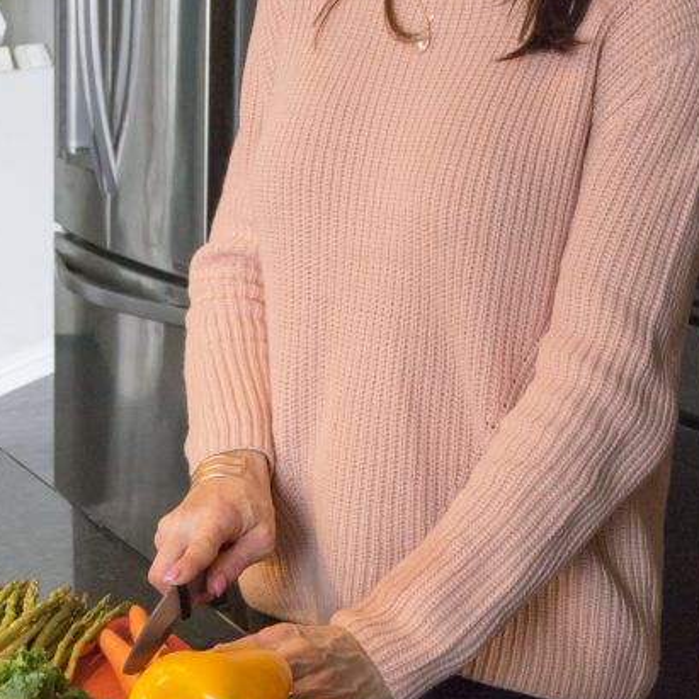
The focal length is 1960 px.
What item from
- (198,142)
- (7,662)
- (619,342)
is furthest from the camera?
(198,142)

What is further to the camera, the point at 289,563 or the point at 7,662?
the point at 289,563

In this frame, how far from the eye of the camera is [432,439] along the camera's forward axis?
1.64m

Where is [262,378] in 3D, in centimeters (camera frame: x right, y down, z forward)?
(-8, 3, 176)

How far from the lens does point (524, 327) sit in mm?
1607

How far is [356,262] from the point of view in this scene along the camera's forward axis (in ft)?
5.39

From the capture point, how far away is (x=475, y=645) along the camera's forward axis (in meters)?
1.53

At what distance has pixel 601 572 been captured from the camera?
1.65m

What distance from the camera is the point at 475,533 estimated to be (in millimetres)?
1532

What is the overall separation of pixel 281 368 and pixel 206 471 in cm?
11

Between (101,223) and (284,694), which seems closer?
(284,694)

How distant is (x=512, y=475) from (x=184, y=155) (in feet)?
8.16

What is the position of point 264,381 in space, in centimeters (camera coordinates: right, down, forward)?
(-8, 3, 176)

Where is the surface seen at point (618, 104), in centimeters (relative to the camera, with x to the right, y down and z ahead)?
(21, -20, 156)

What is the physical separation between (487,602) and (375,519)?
178 millimetres

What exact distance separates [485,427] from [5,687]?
51cm

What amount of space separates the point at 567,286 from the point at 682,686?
5.50 ft

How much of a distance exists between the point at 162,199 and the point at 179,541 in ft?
8.21

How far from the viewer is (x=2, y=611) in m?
1.52

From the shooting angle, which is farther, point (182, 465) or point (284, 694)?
point (182, 465)

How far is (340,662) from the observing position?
145 cm

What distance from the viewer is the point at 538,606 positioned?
165cm

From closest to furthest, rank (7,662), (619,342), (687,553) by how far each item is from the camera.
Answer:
(7,662), (619,342), (687,553)
